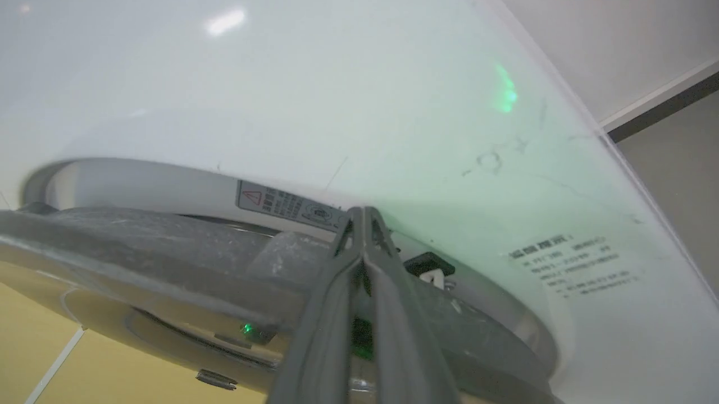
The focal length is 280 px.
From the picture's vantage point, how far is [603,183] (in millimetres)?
80
